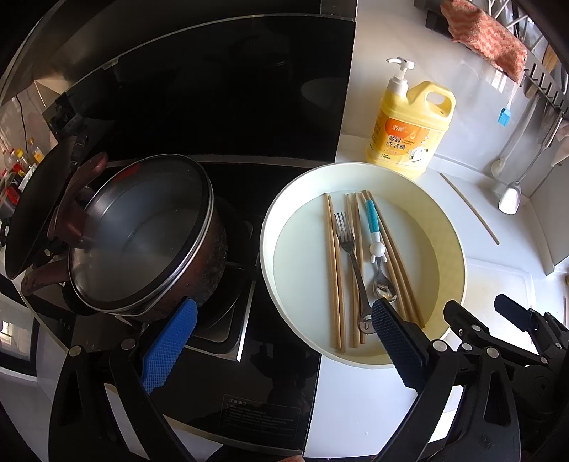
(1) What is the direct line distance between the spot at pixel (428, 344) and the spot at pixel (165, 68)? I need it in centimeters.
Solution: It's about 47.2 cm.
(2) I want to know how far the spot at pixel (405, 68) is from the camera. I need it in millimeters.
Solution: Close to 220 mm.
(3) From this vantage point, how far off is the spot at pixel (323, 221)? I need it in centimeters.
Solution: I'd say 32.8 cm.
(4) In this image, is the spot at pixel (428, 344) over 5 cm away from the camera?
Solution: yes
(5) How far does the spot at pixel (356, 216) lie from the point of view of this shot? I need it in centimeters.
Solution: Roughly 32.6 cm from the viewpoint.
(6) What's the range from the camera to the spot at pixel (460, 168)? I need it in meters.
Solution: 0.407 m, roughly.
